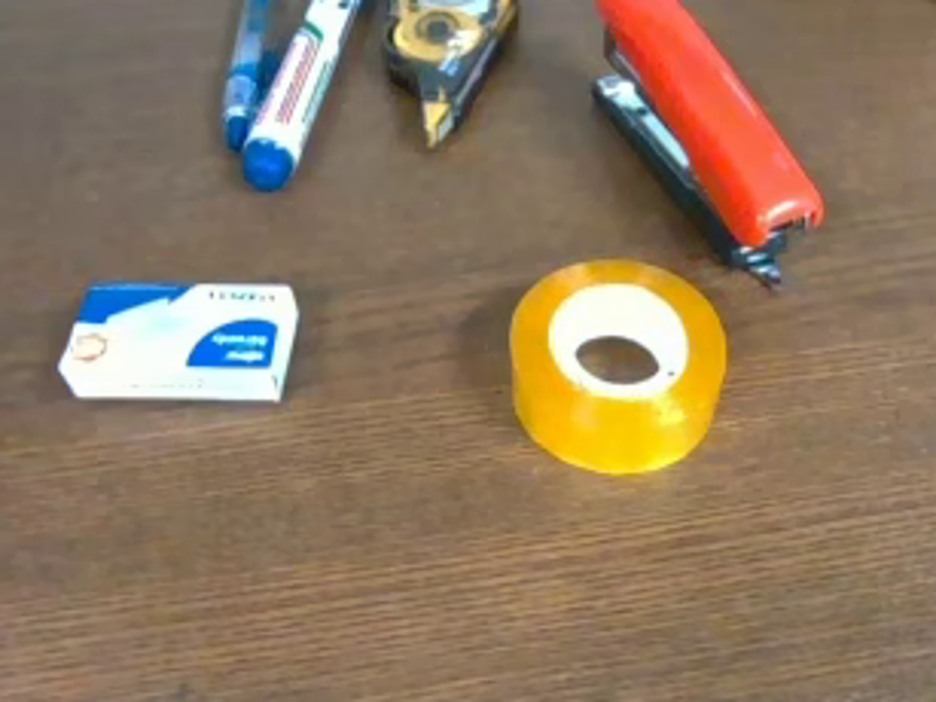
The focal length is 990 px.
Question: How wide is the roll near <608, 425>, for grasping purposes? In centimetres, please. Leave out the unit.
Answer: 5.1

Question: What's the length of the vector from the marker near <275, 138> to the roll near <608, 425>? In centimetres, please. Leave out the unit.
Answer: 14.0

Question: Can you tell me whether the marker near <275, 138> or the roll near <608, 425> is closer to the camera?
Answer: roll

